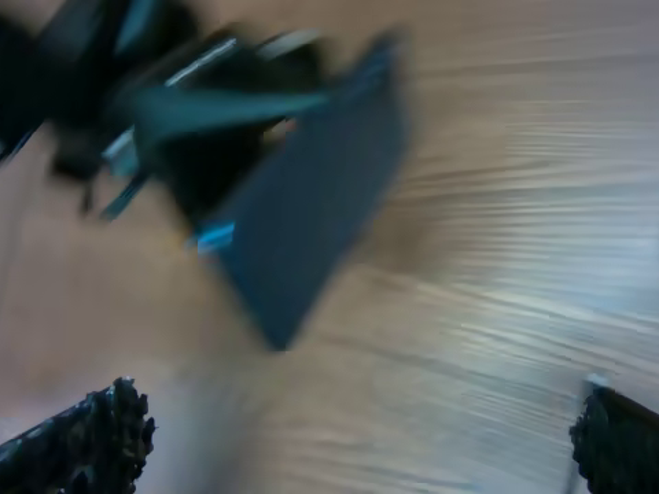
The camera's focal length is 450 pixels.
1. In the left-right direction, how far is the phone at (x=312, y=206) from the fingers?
left 24 millimeters
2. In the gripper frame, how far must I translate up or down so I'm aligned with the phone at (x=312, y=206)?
up 9 millimeters
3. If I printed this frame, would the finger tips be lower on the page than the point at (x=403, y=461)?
no
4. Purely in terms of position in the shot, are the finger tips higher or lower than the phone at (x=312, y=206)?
lower
